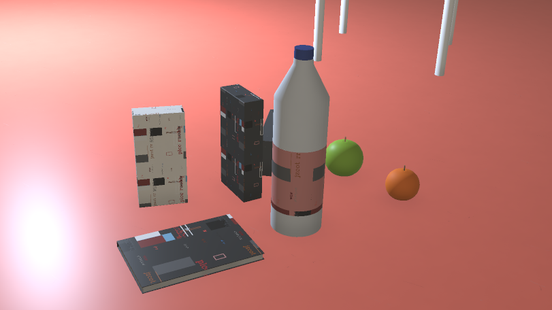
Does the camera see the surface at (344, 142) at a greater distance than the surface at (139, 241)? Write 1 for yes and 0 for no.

1

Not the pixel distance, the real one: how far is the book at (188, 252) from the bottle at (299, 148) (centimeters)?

About 23.6 centimetres apart.

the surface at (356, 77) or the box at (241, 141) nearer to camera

Should be the box at (241, 141).

